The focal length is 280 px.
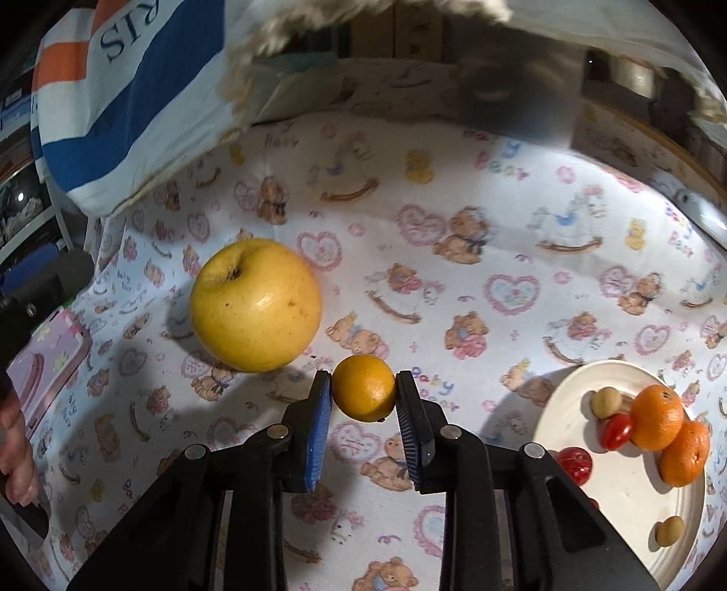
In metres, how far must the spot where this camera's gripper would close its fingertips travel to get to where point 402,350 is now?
0.07

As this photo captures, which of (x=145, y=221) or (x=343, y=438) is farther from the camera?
(x=145, y=221)

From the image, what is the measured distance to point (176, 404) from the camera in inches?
6.02

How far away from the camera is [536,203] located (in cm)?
11.5

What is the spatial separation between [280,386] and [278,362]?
0.02m

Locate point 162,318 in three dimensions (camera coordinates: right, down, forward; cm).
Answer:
(-19.3, 1.1, 21.7)

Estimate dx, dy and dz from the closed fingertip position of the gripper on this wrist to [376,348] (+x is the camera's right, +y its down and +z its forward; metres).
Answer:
(0.008, -0.007, 0.066)

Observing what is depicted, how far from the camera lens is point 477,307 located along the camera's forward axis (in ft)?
0.57

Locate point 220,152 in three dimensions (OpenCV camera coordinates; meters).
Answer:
(-0.110, -0.118, 0.169)

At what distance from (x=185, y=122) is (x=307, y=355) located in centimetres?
16.6

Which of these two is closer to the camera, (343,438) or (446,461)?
(446,461)

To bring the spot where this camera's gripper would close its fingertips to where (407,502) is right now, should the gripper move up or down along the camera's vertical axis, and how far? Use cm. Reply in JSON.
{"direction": "down", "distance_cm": 6.3}

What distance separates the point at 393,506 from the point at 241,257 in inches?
6.38

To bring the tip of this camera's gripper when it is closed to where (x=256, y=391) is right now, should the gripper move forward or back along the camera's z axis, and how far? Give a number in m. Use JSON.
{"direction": "forward", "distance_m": 0.038}

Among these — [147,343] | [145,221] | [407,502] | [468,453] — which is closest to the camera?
[468,453]

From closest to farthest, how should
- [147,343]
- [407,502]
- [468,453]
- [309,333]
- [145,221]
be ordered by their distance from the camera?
[468,453]
[407,502]
[309,333]
[147,343]
[145,221]

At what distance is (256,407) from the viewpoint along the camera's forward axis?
158mm

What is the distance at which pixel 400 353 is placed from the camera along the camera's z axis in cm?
19.0

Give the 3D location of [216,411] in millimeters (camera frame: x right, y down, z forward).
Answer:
(-95, 67, 153)

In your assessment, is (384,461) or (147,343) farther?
(147,343)

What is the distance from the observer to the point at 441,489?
0.07 metres

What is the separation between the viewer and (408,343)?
7.58 inches

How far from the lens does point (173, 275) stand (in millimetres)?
257

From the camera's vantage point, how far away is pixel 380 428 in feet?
0.49

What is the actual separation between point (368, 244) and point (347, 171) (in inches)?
1.89

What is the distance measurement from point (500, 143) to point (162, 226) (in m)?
0.31

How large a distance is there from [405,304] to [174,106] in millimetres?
194
